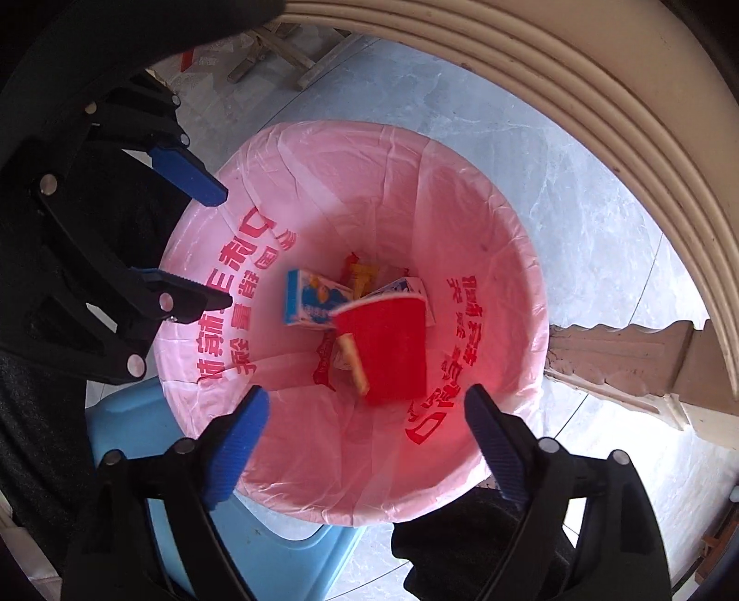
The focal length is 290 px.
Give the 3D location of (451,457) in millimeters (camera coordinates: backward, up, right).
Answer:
(-147, -86, 51)

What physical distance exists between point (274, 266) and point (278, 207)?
0.240 feet

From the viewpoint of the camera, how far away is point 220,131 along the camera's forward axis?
482 millimetres

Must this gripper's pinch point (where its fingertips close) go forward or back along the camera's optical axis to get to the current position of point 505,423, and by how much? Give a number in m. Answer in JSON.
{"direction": "back", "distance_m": 0.048}

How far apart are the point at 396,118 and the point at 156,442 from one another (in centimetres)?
58.4

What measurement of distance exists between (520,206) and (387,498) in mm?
435

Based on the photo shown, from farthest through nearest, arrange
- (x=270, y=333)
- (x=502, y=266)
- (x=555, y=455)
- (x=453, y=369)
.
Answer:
(x=270, y=333)
(x=453, y=369)
(x=502, y=266)
(x=555, y=455)

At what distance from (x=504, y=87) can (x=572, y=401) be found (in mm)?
472

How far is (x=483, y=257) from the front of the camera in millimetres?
170

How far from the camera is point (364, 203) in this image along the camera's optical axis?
229mm

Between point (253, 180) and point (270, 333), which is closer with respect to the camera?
point (253, 180)

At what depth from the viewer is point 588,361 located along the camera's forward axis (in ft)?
0.737

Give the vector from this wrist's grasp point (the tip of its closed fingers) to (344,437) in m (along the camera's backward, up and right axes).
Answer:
(-0.106, -0.074, -0.020)

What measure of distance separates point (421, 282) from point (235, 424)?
0.270 m

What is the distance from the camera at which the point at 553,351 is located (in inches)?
12.12

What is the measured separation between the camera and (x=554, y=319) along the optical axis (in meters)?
0.368

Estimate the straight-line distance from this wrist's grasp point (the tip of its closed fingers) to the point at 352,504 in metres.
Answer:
0.082

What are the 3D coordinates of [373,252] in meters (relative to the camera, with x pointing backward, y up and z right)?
(-0.346, 0.075, 0.010)

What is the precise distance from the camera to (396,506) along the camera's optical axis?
5.22 inches

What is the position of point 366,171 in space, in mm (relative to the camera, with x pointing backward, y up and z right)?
(-179, 98, 0)

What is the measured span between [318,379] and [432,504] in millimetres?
215

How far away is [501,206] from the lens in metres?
0.133

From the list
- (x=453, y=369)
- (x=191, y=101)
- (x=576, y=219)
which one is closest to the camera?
(x=453, y=369)

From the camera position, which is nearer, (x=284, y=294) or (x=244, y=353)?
(x=244, y=353)

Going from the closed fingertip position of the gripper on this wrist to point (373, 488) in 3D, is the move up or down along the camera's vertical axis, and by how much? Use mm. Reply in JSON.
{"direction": "down", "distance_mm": 75}

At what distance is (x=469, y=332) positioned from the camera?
0.734ft
